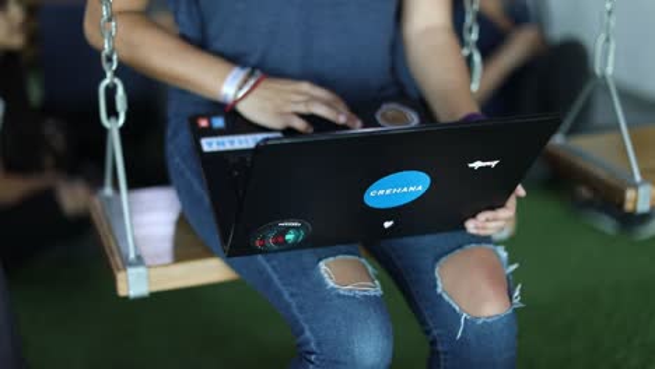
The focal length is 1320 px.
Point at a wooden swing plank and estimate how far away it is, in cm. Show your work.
Location: (165, 274)
Endpoints: (100, 238), (237, 278)
Span in pixels = √((237 − 100)² + (278 − 238)²) = 143 px
Actual span ≈ 16.3 cm
Depth = focal length × actual span / span in pixels = 1320 × 16.3 / 143 = 150.5 cm
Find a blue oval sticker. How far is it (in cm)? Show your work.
Location: (396, 189)
Endpoints: (364, 200), (428, 179)
Span in pixels = √((428 − 364)² + (200 − 179)²) = 67 px
Actual span ≈ 7.1 cm
Depth = focal length × actual span / span in pixels = 1320 × 7.1 / 67 = 139.9 cm
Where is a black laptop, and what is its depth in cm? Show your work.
Location: (360, 176)
Endpoints: (209, 190), (536, 157)
Span in pixels = √((536 − 209)² + (190 − 157)²) = 329 px
Actual span ≈ 34.2 cm
Depth = focal length × actual span / span in pixels = 1320 × 34.2 / 329 = 137.2 cm
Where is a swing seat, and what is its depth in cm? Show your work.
Location: (156, 245)
Endpoints: (93, 201), (224, 281)
Span in pixels = √((224 − 93)² + (281 − 201)²) = 153 px
Actual span ≈ 17.9 cm
Depth = focal length × actual span / span in pixels = 1320 × 17.9 / 153 = 154.4 cm
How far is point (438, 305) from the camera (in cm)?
145.0
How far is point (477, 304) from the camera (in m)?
1.438
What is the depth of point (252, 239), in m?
1.371
